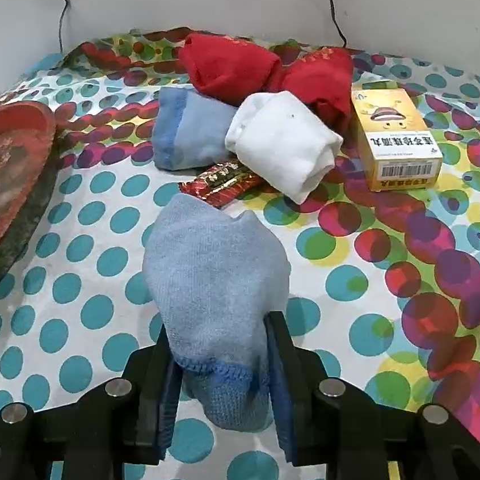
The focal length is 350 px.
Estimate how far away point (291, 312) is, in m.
0.186
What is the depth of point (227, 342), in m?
0.096
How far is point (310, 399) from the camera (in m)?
0.075
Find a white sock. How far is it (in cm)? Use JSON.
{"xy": [276, 134], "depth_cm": 19.5}
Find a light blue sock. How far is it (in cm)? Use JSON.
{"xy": [217, 270], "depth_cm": 10.5}
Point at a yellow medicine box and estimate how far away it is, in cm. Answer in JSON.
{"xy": [399, 152], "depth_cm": 19.9}
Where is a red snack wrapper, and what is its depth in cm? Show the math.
Position in the image: (226, 181)
Endpoints: (211, 167), (230, 201)
Size in the image = √((230 − 211)² + (201 − 167)²) = 39 px
Actual size ≈ 2.6 cm
Depth = focal length × actual size / size in the image = 350 × 2.6 / 39 = 23.3 cm
